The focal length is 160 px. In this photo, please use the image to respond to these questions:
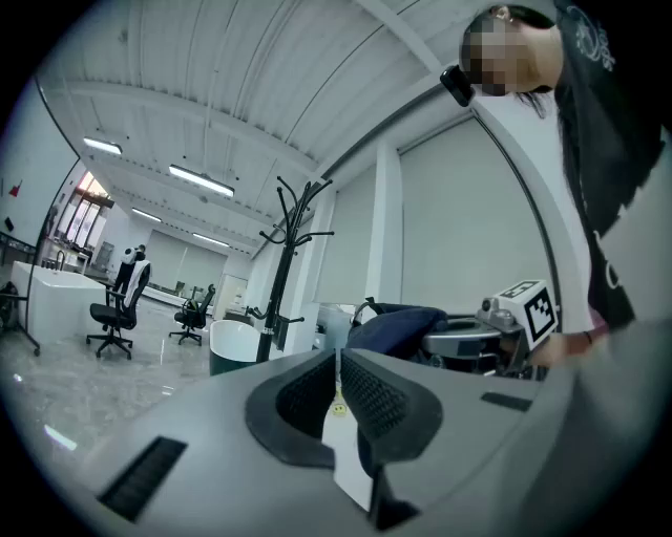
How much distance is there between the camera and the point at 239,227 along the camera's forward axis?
152.76 inches

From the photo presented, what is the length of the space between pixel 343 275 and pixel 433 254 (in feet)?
2.28

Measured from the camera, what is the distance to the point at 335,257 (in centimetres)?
147.9

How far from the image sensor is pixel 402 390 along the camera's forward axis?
0.06 m

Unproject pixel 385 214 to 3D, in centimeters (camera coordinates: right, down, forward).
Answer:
(29.2, -33.2, 91.2)

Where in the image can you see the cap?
(393, 322)

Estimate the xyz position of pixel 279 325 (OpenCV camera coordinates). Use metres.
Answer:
(-0.923, 0.906, 2.358)

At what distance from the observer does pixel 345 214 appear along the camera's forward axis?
62.24 inches

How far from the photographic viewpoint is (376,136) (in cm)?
131.6

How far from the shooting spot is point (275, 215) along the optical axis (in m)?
3.27

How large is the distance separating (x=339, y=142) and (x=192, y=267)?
515.1 cm

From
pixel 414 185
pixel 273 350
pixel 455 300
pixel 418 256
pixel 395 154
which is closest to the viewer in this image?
pixel 455 300

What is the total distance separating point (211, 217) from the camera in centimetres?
350.0

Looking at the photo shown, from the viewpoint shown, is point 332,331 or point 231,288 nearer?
point 332,331

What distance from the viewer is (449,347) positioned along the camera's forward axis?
162 mm

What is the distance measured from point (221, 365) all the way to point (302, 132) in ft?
8.61

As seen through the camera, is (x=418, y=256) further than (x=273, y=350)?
No

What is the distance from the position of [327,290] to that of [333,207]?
1.05m
